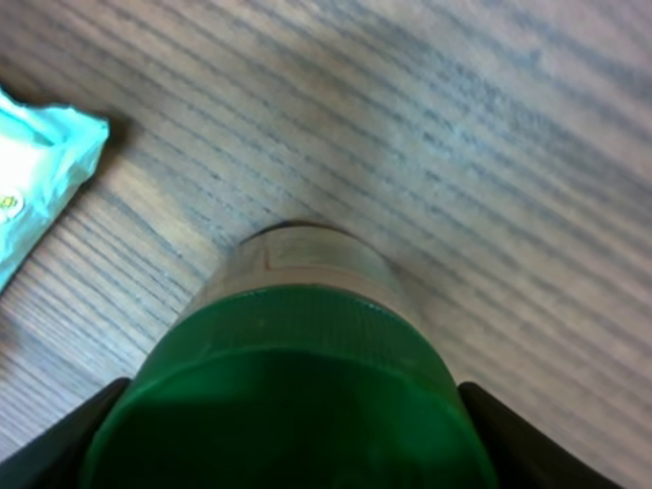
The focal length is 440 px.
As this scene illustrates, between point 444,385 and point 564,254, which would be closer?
point 444,385

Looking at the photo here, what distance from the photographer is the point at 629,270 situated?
0.144 metres

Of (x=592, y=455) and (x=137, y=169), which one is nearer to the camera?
(x=137, y=169)

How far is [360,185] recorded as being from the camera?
0.139 metres

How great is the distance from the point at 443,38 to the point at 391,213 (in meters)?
0.053

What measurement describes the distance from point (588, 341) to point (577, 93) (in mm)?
80

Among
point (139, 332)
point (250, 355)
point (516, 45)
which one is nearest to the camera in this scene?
point (250, 355)

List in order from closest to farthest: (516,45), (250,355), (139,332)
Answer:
(250,355) < (516,45) < (139,332)

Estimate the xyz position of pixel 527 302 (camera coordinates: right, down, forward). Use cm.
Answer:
(6.6, 1.9, 14.7)

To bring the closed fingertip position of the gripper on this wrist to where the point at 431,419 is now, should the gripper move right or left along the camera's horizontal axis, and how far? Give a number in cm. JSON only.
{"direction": "right", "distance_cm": 2.1}

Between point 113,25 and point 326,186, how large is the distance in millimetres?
80

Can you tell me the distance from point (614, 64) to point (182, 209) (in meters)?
0.137

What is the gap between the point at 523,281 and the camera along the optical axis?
0.145 m

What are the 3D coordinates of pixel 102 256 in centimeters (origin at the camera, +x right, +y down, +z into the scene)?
(-7.5, 0.4, 14.4)

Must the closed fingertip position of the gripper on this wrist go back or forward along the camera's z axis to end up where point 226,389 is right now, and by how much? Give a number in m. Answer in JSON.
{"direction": "back", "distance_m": 0.030}

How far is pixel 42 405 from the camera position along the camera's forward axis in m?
0.157

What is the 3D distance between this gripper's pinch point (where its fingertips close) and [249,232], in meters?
0.064

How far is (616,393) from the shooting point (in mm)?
154

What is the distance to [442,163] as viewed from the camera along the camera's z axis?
5.39 inches

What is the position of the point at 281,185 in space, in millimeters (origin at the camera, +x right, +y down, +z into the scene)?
(-14, -19, 139)

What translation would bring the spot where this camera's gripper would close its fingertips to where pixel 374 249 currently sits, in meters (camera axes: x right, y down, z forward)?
(0.020, -0.033, 0.048)

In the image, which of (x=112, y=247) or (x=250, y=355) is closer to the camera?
(x=250, y=355)

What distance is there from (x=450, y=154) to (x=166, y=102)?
0.089 metres

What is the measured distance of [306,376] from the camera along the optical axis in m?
0.065

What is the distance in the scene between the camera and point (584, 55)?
0.426ft

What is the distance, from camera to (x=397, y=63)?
0.428 ft

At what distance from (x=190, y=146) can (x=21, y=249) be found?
0.060 meters
